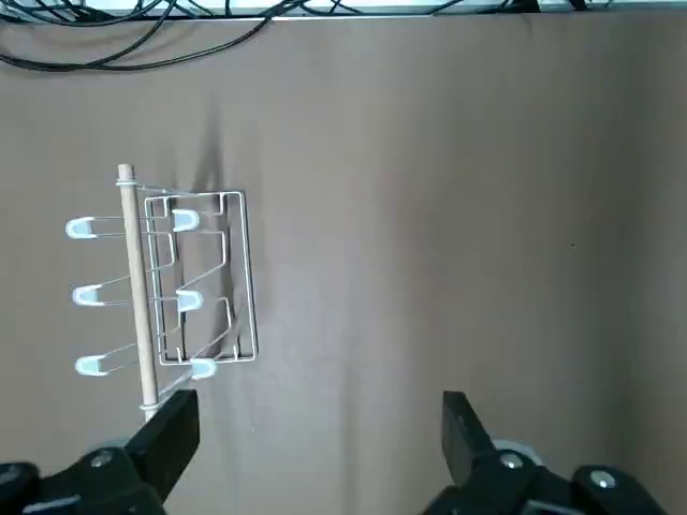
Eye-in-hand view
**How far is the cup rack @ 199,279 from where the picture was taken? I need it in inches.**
22.3 in

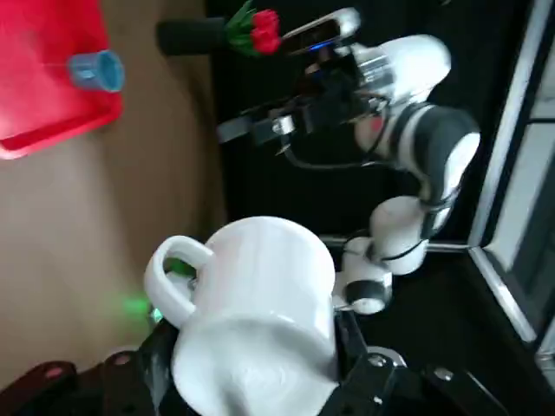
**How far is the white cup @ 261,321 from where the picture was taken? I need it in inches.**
4.9 in

